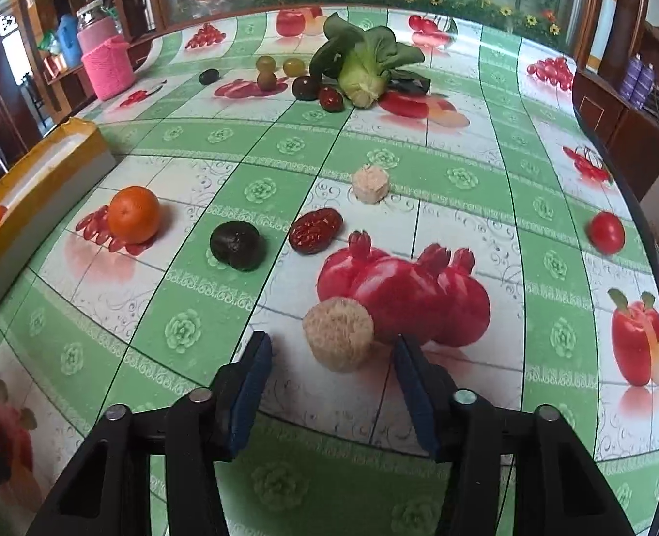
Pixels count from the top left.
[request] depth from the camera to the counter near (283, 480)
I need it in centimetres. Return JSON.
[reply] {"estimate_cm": 9.5}
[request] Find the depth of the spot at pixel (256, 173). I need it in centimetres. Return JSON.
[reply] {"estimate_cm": 18.9}
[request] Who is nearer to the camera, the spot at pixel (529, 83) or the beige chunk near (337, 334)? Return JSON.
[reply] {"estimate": "beige chunk near (337, 334)"}
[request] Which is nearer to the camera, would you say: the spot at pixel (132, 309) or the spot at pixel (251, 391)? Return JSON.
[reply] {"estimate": "spot at pixel (251, 391)"}
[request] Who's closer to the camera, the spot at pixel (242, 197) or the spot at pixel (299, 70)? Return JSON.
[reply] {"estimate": "spot at pixel (242, 197)"}
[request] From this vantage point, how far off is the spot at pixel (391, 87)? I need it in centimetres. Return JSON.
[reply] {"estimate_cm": 25.3}
